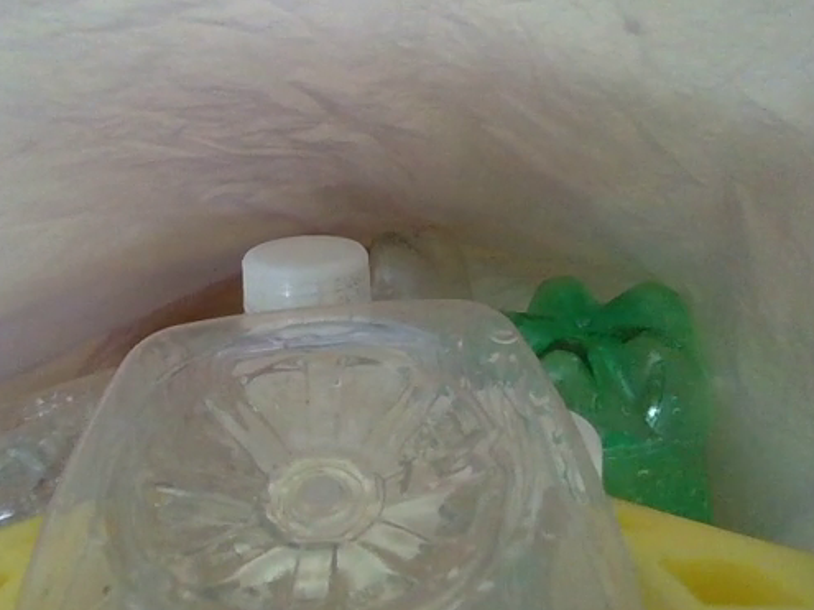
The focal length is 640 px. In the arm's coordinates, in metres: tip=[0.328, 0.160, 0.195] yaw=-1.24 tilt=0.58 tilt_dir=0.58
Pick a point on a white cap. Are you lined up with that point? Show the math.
White cap: pixel (306, 275)
Going straight down, the gripper lands at: (335, 524)
Error right in the image ≈ -0.008 m
Error up in the image ≈ 0.040 m
Image right, in the arm's axes = (cos(yaw), sin(yaw)) = (cos(-1.24), sin(-1.24)) = (0.325, -0.946)
Image up, in the arm's axes = (-sin(yaw), cos(yaw)) = (0.946, 0.325)
Move = error right * image right + error up * image up = -0.008 * (0.325, -0.946) + 0.040 * (0.946, 0.325) = (0.035, 0.021) m
New position = tip + move = (0.328, 0.160) + (0.035, 0.021) = (0.363, 0.181) m
Distance to move = sqrt(0.035^2 + 0.021^2) = 0.041 m
Lined up (within 0.02 m)? 0.041 >= 0.02, so no
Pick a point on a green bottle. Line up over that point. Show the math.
Green bottle: pixel (615, 362)
Going straight down, the gripper lands at: (335, 524)
Error right in the image ≈ 0.063 m
Error up in the image ≈ 0.021 m
Image right, in the arm's axes = (cos(yaw), sin(yaw)) = (cos(-1.24), sin(-1.24)) = (0.325, -0.946)
Image up, in the arm's axes = (-sin(yaw), cos(yaw)) = (0.946, 0.325)
Move = error right * image right + error up * image up = 0.063 * (0.325, -0.946) + 0.021 * (0.946, 0.325) = (0.040, -0.053) m
New position = tip + move = (0.328, 0.160) + (0.040, -0.053) = (0.368, 0.107) m
Distance to move = sqrt(0.040^2 + (-0.053)^2) = 0.066 m
Lined up to begin with (within 0.02 m)? 0.066 >= 0.02, so no
